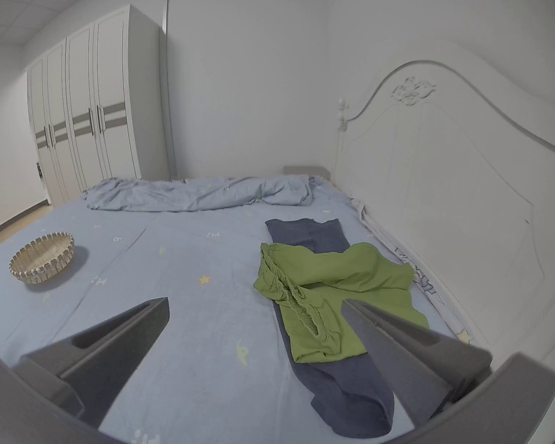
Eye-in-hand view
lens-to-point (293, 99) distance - 60.4 in
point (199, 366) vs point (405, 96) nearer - Point (199, 366)
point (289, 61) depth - 53.7 in
